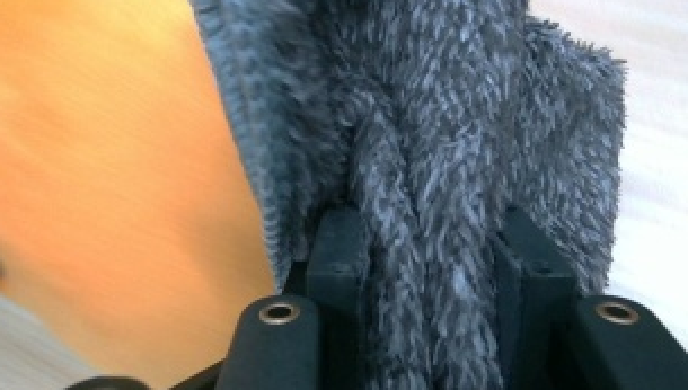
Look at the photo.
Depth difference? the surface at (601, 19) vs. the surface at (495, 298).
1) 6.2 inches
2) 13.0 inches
1) 6.2 inches

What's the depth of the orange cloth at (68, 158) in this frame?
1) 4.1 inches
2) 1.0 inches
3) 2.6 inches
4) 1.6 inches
1) 4.1 inches

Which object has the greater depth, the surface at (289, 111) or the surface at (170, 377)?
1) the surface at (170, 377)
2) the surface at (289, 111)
1) the surface at (170, 377)

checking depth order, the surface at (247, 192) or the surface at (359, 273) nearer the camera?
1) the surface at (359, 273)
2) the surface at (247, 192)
1) the surface at (359, 273)

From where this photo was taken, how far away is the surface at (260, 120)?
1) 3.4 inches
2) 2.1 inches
1) 3.4 inches

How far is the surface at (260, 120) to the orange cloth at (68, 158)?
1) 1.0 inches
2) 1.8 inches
2) 1.8 inches

